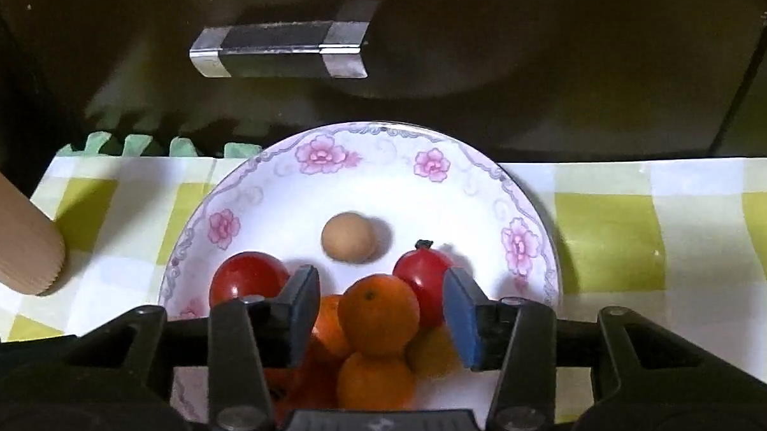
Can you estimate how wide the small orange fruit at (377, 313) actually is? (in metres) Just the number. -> 0.03
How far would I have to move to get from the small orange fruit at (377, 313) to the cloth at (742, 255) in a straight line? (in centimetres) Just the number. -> 19
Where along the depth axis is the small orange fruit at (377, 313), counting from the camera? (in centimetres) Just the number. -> 18
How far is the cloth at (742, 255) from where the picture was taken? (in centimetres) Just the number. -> 19
